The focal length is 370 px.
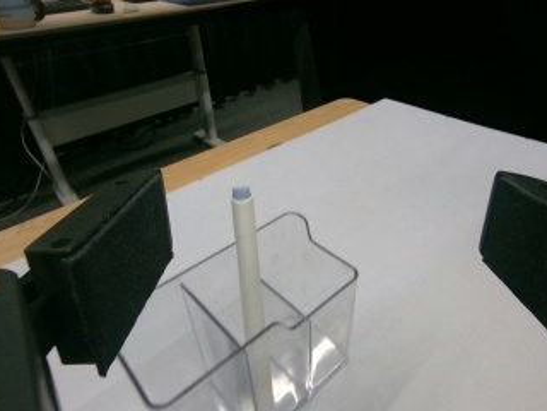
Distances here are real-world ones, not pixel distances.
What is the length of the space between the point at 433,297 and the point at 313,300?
4.59 inches

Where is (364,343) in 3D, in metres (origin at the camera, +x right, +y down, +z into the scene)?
(0.070, 0.104, 0.277)

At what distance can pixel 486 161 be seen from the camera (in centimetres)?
47.8

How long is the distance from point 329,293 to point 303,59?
1.46 metres

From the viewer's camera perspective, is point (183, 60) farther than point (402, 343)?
Yes

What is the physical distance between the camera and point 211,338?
19.7 centimetres

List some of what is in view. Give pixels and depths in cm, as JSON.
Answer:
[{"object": "white pen", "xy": [248, 273], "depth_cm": 21.7}]

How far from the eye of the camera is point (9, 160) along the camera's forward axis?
1613mm

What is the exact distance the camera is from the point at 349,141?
554 mm

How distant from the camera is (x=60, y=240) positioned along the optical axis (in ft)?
0.22

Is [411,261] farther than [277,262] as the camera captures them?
Yes

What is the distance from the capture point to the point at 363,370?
258 millimetres

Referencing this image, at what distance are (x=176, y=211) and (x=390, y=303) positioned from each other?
25.6cm

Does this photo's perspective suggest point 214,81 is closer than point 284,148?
No

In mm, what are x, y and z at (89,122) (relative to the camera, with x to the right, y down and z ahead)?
(-787, -358, 1649)

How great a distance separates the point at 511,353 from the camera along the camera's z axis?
25.7 cm

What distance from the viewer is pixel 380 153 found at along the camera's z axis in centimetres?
51.8

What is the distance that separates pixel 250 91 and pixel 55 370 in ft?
8.69
